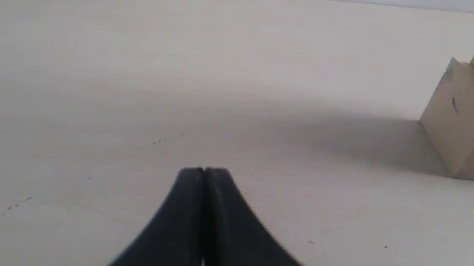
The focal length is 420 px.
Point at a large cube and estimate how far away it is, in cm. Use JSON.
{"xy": [455, 123], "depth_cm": 38.7}
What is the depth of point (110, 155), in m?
0.363
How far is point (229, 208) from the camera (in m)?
0.092
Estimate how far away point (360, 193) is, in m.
0.356
